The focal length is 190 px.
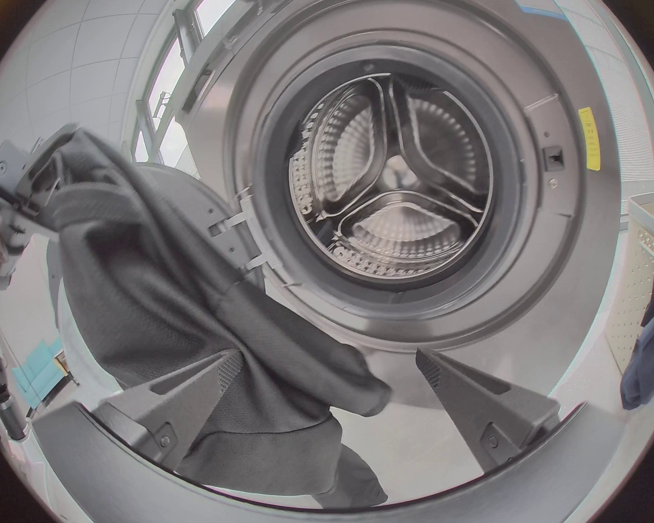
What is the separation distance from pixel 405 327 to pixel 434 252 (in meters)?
0.263

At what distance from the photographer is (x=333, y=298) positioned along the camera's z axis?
288mm

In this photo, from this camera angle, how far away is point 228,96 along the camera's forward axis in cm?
18.8

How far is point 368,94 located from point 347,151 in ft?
0.502

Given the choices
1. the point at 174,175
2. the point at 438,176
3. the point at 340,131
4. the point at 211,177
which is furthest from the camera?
the point at 340,131

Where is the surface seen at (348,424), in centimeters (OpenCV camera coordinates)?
(5.3, 39.9, 36.5)

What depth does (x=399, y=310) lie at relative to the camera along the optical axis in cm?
23.7

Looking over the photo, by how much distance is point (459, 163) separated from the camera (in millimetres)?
325

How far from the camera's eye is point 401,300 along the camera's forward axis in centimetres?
24.2

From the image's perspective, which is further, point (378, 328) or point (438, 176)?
point (438, 176)

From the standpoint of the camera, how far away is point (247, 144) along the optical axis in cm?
22.6

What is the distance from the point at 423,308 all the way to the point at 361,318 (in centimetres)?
10.0

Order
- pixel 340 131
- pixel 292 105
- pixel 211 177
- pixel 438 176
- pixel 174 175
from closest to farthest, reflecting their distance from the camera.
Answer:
pixel 292 105
pixel 174 175
pixel 211 177
pixel 438 176
pixel 340 131

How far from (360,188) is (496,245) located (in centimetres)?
37.9

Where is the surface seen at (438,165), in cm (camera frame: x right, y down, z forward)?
(24.9, -21.2, 34.5)

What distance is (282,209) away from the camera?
28.8 centimetres

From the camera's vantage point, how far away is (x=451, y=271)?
0.729 ft

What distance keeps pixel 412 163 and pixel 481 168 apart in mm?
160

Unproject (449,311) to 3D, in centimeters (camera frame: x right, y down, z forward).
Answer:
(15.0, 6.2, 20.0)

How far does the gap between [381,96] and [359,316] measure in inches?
18.71

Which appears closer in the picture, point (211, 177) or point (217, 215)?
point (217, 215)

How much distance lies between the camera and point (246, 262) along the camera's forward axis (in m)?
0.278
